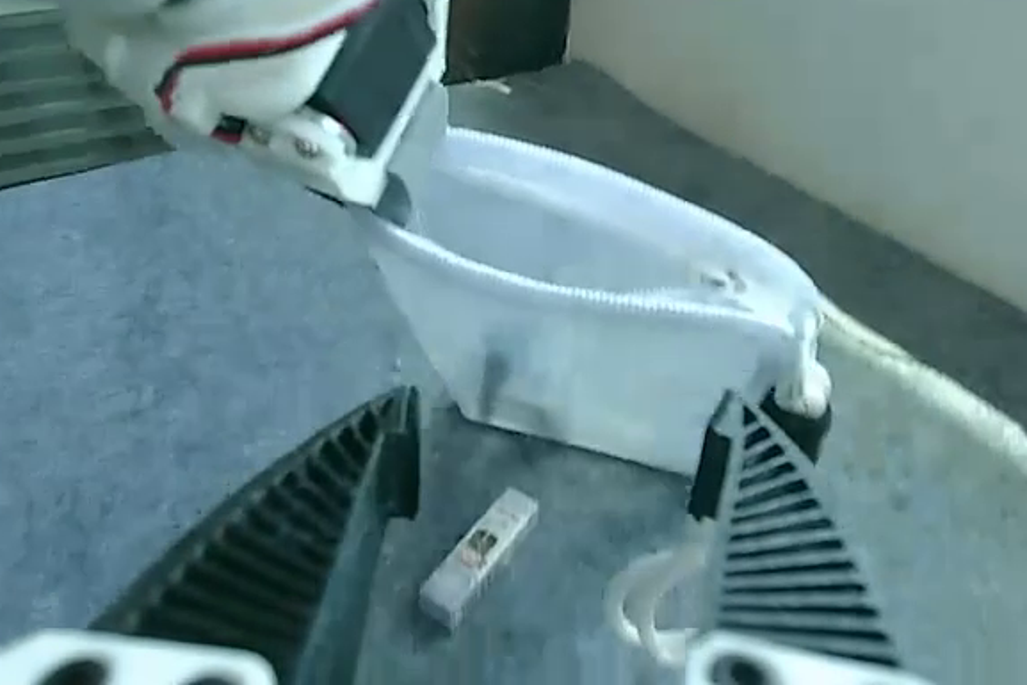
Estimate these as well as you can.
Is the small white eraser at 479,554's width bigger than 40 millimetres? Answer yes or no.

no

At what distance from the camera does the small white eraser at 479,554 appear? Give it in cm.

It's about 30.5 centimetres away.

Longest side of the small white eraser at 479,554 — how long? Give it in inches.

My estimate is 2.4 inches.

